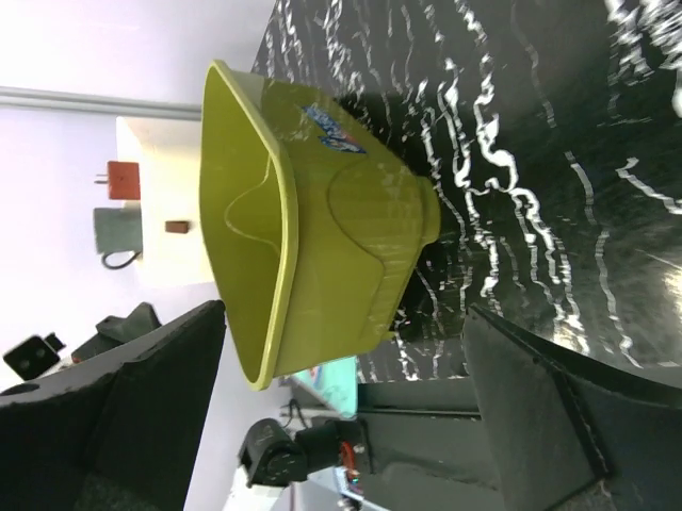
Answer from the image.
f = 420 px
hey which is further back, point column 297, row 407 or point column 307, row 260 point column 297, row 407
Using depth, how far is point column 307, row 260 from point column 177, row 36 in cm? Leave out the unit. 71.6
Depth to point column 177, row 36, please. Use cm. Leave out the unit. 81.4
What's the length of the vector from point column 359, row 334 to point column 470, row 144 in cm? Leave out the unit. 22.1
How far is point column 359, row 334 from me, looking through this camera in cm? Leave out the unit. 44.8
